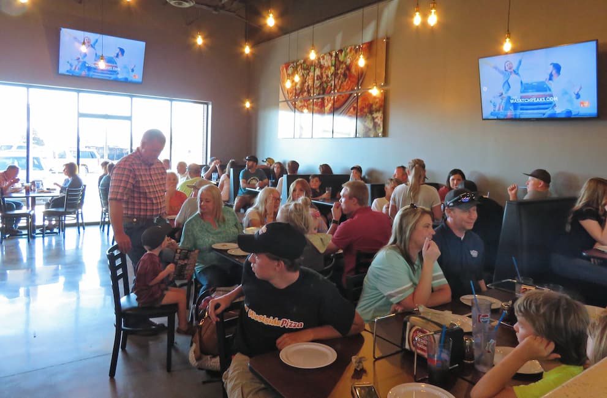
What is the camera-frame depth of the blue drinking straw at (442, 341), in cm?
147.9
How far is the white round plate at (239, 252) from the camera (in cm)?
357.6
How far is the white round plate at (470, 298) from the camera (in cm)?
226.2
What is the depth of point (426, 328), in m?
1.59
